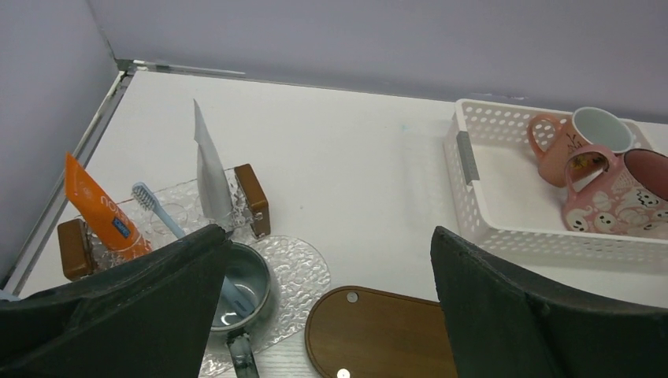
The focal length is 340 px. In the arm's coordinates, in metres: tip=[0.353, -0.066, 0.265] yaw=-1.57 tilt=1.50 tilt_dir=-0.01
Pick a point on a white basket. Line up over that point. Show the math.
White basket: pixel (506, 202)
Spot straight below the gripper: (306, 342)
Gap right in the image ≈ 0.278 m
Gap up in the image ≈ 0.201 m
Image right, in the arm's axes = (cos(yaw), sin(yaw)) = (cos(-1.57), sin(-1.57)) = (0.001, -1.000)
Image up, in the arm's axes = (-sin(yaw), cos(yaw)) = (1.000, 0.001)
Move = gap right × image right + gap up × image up = 0.278 × (0.001, -1.000) + 0.201 × (1.000, 0.001) = (0.201, -0.278) m
New position = tip + move = (0.353, -0.066) + (0.201, -0.278) = (0.554, -0.344) m
Distance to move = √(0.201² + (-0.278)²) = 0.343 m
Lined up before moving (within 0.02 m)? 0.343 ≥ 0.02, so no
